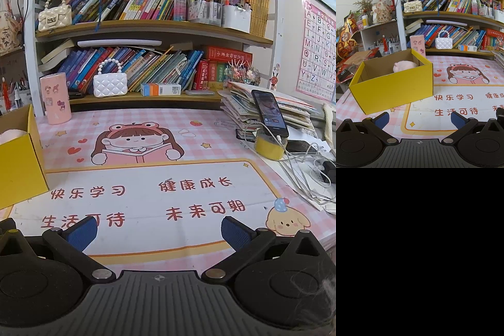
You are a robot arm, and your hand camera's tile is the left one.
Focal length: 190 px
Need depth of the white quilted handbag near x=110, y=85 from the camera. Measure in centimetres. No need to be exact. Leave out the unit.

62

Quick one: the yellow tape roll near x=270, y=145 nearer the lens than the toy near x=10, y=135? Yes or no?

no

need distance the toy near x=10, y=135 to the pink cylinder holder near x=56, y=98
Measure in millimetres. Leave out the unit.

250

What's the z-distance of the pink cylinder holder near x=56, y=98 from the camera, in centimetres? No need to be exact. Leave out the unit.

49

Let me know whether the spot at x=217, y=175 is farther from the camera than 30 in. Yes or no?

no

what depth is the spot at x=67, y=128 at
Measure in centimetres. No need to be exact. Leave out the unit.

51

